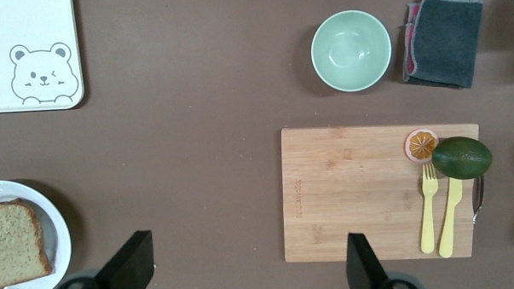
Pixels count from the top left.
- gripper lateral delta to the cutting board near column 351, row 179: 14.4 cm right
- forward distance from fingertips along the tool axis to the cutting board near column 351, row 179: 38.6 cm
